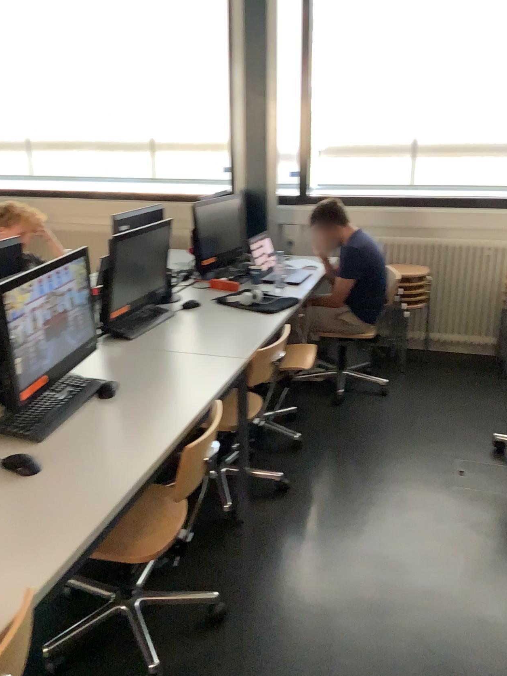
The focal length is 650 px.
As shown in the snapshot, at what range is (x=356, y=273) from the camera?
3.75 meters

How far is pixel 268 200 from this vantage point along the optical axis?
4.57 meters

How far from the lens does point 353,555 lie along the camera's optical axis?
2515mm

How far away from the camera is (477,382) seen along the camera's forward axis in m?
4.26

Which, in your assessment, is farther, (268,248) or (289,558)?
(268,248)

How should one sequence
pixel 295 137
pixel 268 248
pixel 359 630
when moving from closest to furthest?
pixel 359 630
pixel 268 248
pixel 295 137

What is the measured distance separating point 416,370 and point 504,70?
208 centimetres

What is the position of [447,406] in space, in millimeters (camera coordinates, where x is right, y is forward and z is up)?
(1164, 3888, -413)

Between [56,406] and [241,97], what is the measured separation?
9.76 ft

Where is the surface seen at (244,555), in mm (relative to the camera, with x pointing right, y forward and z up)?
(-37, 2519, -848)

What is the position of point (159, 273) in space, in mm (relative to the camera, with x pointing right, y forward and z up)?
(-429, 2937, 294)

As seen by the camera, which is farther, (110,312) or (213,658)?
(110,312)

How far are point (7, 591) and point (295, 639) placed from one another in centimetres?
115

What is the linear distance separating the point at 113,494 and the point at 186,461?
1.30 meters

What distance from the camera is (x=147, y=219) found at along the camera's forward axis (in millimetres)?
2819

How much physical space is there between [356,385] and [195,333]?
165 cm

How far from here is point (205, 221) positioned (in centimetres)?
380

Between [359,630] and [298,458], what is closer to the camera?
[359,630]

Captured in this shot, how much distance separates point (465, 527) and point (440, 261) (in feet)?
7.75

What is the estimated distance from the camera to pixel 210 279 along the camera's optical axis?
3678 mm

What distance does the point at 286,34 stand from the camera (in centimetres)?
436

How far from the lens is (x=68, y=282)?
2.20 metres

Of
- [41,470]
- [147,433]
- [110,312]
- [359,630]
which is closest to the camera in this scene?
[41,470]
